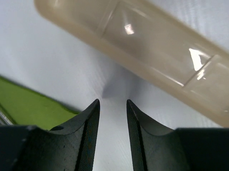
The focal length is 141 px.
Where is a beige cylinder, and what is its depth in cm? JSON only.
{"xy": [154, 61], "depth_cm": 12.7}
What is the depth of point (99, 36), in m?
0.129
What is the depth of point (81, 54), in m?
0.140
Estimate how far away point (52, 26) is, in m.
0.135
